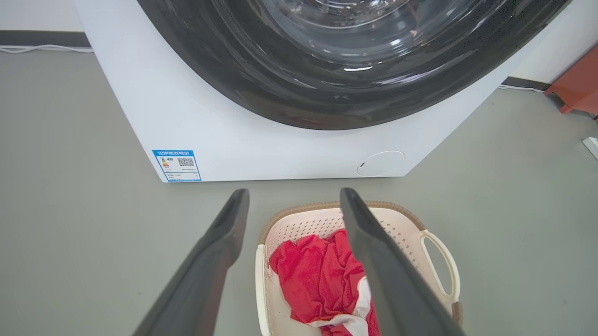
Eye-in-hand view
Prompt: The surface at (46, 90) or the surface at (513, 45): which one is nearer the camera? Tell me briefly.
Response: Looks like the surface at (513, 45).

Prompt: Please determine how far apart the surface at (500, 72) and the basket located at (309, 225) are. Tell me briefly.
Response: Close to 42 cm.

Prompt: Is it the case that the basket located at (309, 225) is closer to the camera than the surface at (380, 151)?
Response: yes

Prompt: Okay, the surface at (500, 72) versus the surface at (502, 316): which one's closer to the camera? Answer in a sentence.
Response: The surface at (500, 72) is closer to the camera.

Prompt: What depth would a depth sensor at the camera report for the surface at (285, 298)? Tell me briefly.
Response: Somewhere near 42 cm.

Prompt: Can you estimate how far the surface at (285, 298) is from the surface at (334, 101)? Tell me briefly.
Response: About 36 cm, straight-line.

